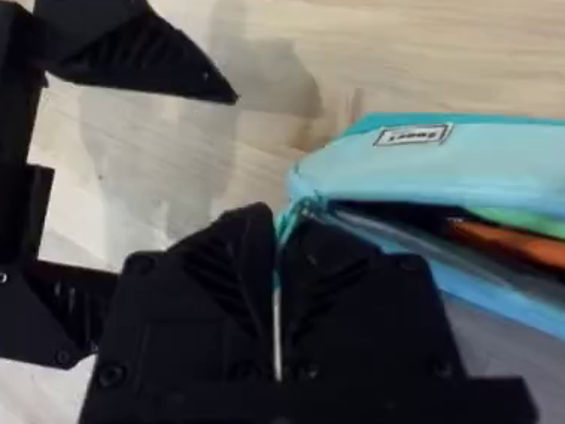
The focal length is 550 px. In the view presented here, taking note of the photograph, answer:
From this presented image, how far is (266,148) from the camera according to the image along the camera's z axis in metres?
0.358

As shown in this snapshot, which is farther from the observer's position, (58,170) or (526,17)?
(58,170)

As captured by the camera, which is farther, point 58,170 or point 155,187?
point 58,170

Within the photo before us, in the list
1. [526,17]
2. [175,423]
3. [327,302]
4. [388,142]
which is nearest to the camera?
[175,423]

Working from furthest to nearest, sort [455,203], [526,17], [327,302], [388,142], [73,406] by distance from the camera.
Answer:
[73,406], [526,17], [388,142], [455,203], [327,302]

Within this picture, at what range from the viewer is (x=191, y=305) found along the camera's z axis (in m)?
0.133

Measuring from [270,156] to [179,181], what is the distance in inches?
3.28

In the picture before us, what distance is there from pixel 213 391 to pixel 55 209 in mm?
429

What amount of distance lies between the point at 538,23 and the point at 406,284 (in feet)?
0.638

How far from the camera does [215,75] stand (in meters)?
0.261

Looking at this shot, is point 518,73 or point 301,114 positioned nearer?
point 518,73

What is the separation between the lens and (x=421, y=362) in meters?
0.119

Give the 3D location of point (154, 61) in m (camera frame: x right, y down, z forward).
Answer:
(-0.062, -0.072, 0.257)

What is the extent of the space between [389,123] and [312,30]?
0.092 m

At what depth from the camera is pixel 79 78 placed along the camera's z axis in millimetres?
263

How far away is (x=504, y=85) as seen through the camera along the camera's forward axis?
0.904ft

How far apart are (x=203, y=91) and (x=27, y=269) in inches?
4.62

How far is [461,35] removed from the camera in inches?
11.34

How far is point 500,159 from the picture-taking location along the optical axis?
8.31 inches

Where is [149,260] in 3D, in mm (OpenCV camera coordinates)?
(-36, 13, 147)

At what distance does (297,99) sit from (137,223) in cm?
16.7

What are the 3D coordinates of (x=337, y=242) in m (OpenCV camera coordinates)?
(0.016, 0.009, 0.156)

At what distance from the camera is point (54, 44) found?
24.9 cm
